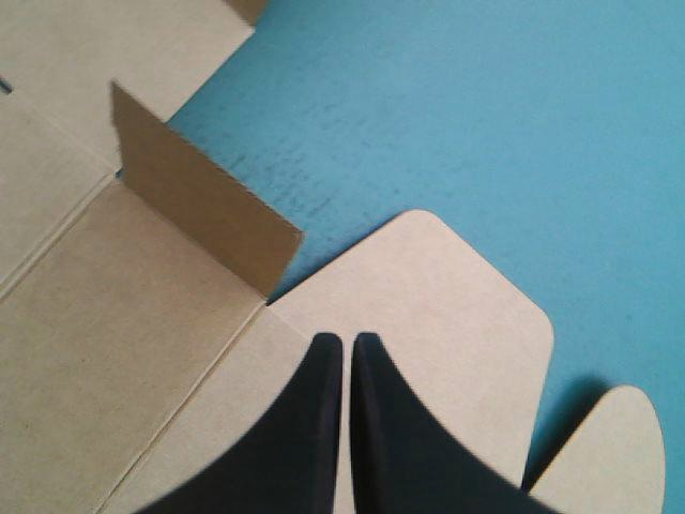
Pixel (410, 374) lies at roughly 30.2 centimeters from the camera.
Seen from the camera, pixel (271, 382) lies at a depth of 28.1 centimeters.
Of pixel (96, 19) and pixel (554, 367), nearest the camera position is pixel (96, 19).
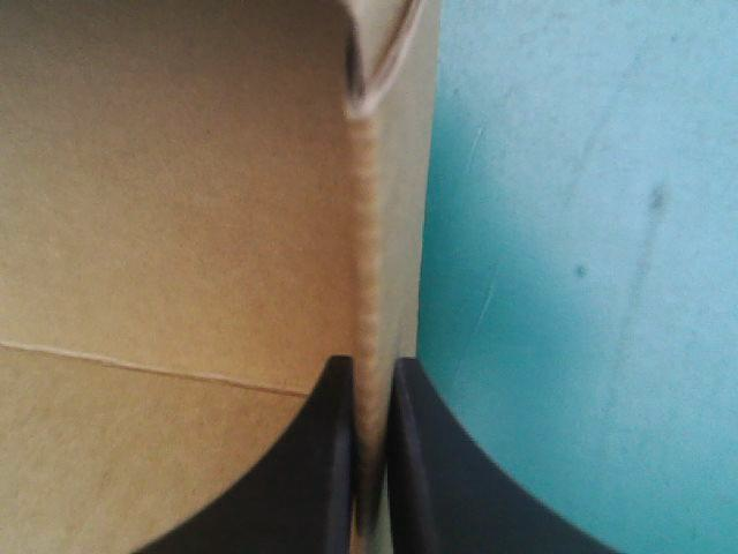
Pixel (669, 30) lies at roughly 20.1 centimeters from the camera.
Seen from the camera, pixel (498, 54) lies at a depth of 21.4 centimeters.
Of pixel (487, 496) and pixel (462, 49), nearest the camera position is pixel (487, 496).
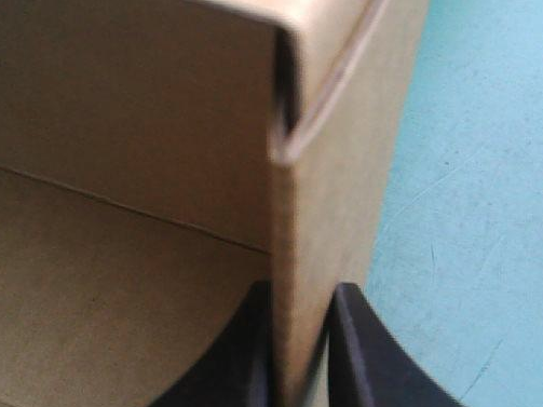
Pixel (334, 316) lies at roughly 10.4 centimeters from the camera.
Seen from the camera, pixel (512, 71) lies at a depth of 31.0 centimeters.
Of pixel (520, 138) and pixel (506, 271), nearest the camera position is pixel (506, 271).
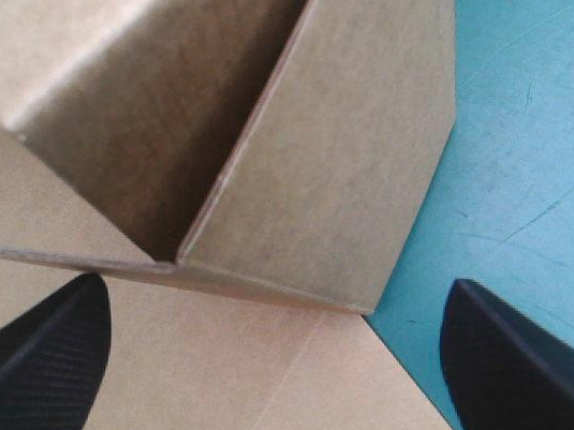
Pixel (363, 61) lies at roughly 12.0 centimeters from the camera.
Seen from the camera, pixel (253, 194) lies at a depth of 10.0 centimeters.
Of pixel (325, 163) and pixel (573, 80), nearest the camera position is pixel (325, 163).
